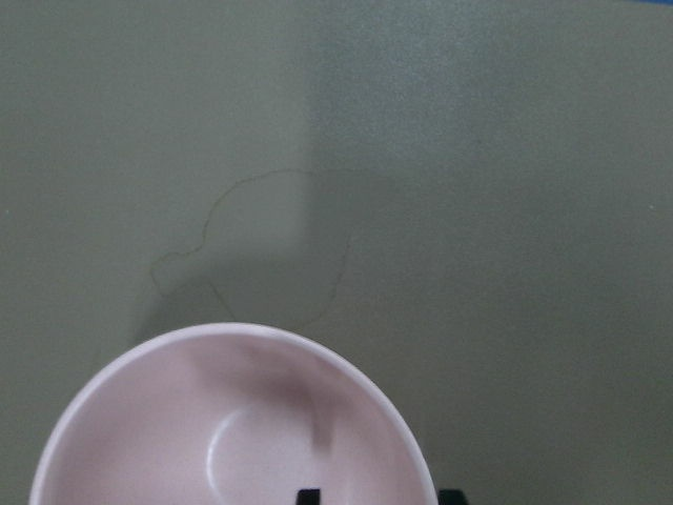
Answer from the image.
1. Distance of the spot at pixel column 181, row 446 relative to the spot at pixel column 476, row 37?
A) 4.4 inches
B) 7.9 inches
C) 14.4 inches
B
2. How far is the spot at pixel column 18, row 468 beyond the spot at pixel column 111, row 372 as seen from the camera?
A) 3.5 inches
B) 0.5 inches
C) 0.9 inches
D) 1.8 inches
D
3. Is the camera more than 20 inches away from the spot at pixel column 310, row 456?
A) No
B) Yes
A
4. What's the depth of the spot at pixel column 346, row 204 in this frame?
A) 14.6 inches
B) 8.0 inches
B
